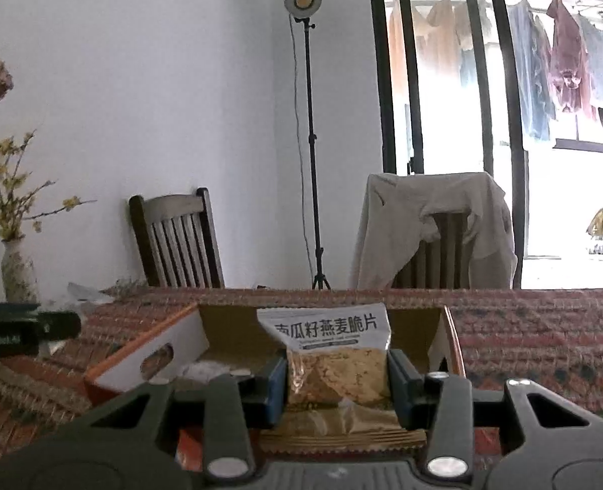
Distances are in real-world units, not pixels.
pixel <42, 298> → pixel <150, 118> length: 645 mm.
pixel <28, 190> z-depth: 661 mm.
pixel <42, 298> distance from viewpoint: 694 mm.
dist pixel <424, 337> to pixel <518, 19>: 2686 mm.
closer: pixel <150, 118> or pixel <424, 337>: Pixel <424, 337>.
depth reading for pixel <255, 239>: 1809 mm.
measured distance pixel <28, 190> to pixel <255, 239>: 1216 mm.
